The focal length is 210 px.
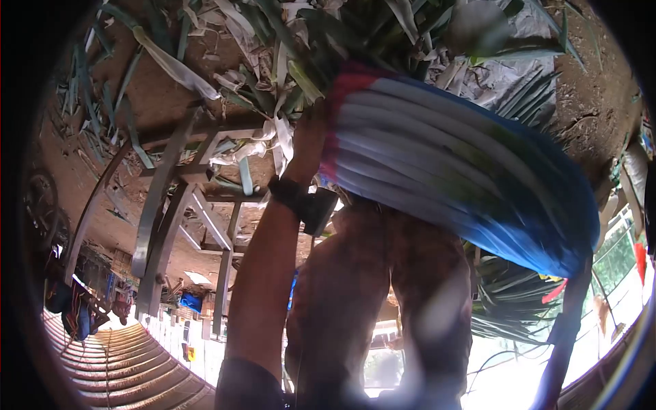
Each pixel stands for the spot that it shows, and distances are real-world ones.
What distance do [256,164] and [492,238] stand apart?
0.607 metres

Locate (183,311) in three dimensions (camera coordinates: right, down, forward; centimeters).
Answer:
(-326.5, 210.9, 298.0)

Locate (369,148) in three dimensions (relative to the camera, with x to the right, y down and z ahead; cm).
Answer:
(4.5, -10.1, 34.3)

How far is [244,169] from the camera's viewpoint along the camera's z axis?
0.559 m

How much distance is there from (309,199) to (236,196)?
45.2 cm

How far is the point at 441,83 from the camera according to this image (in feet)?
1.208

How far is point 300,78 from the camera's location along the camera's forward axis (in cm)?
34.8

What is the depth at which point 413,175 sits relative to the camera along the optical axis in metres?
0.337

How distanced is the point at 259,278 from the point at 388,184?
264 millimetres

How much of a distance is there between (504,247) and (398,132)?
0.291m

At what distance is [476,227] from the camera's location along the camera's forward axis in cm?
32.2

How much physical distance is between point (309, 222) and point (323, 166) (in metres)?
0.160

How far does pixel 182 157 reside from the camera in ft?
1.481

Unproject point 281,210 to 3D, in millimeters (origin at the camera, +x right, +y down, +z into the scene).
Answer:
(-83, 3, 277)

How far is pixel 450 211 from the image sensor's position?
33.8 cm

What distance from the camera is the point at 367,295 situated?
0.349m

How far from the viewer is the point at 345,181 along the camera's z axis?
406 mm
